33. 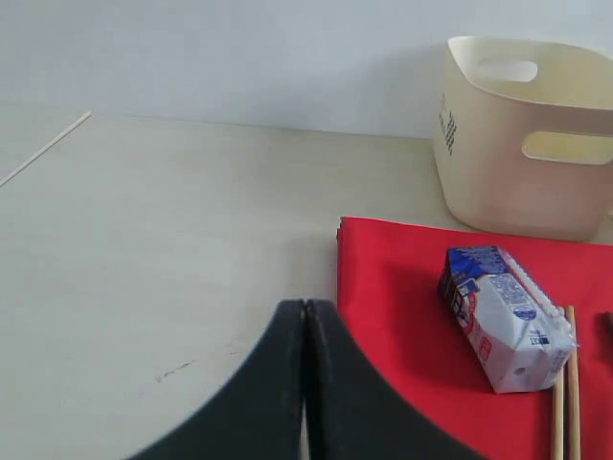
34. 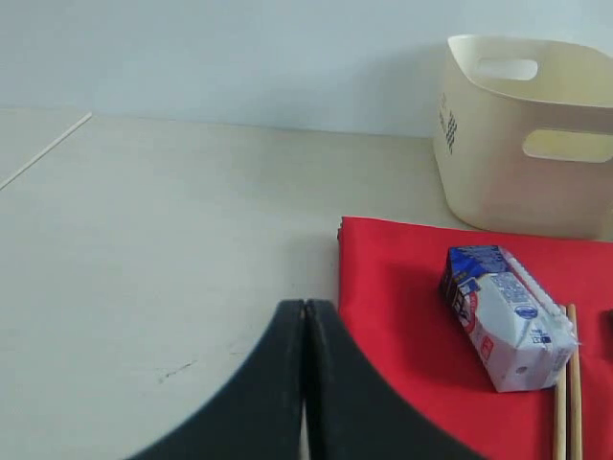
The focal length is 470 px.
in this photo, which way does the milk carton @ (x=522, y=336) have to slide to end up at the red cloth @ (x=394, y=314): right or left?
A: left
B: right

A

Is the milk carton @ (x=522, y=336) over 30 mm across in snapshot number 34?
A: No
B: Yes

B

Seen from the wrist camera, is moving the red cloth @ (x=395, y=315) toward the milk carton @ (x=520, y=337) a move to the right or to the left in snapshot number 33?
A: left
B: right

B

